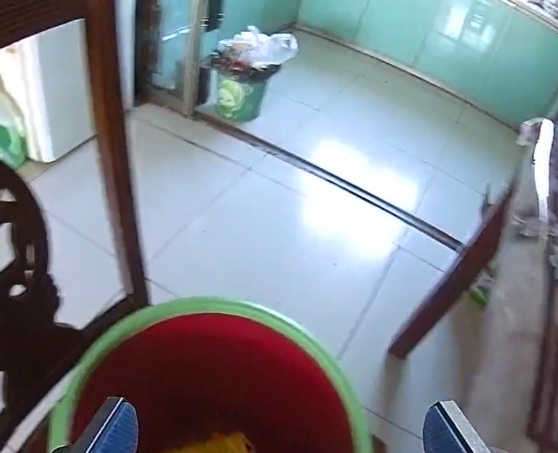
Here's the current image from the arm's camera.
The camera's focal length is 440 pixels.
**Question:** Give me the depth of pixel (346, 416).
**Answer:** 0.32 m.

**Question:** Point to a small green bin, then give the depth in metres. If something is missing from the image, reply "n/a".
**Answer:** (240, 90), 1.68 m

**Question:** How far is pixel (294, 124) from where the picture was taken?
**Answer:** 1.85 m.

